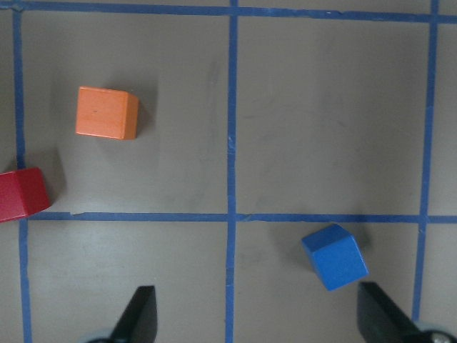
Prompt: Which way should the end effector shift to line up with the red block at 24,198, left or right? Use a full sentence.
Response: Relative to my fingers, the red block at 24,198 is on my left.

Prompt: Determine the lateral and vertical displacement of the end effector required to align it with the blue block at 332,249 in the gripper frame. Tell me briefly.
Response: Move 9.8 centimeters right and 4.8 centimeters down.

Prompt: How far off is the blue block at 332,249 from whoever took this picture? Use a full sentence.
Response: Along the camera's viewing axis, the blue block at 332,249 is 35.8 centimeters out.

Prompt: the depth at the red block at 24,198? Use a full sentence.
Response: The distance between the camera and the red block at 24,198 comes out to 34.6 centimeters.

